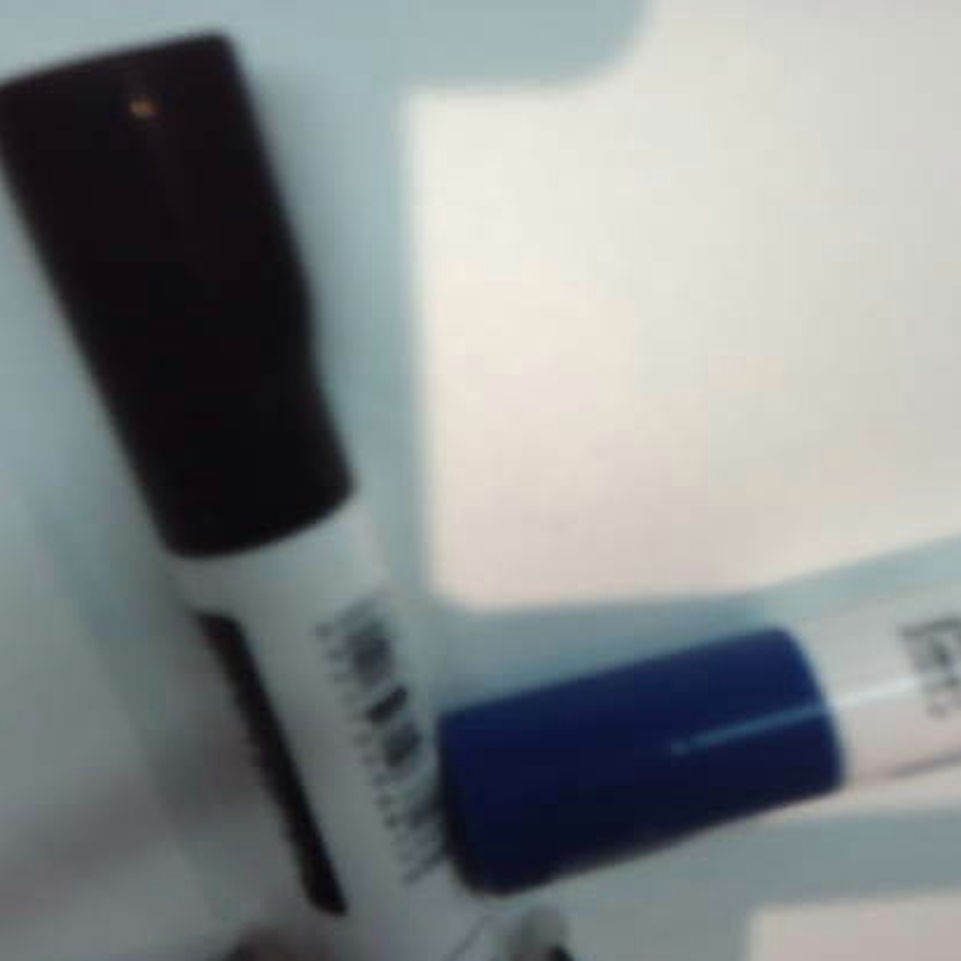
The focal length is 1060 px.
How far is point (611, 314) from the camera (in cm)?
8.7
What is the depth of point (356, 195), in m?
0.081
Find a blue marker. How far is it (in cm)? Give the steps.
Location: (590, 770)
Edge pixels: (828, 621), (870, 779)
Size in the image = √((870 − 828)² + (779 − 621)²) = 163 px
True size ≈ 1.3 cm
Depth = focal length × true size / size in the image = 1060 × 1.3 / 163 = 8.5 cm
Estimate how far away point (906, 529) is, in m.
0.097
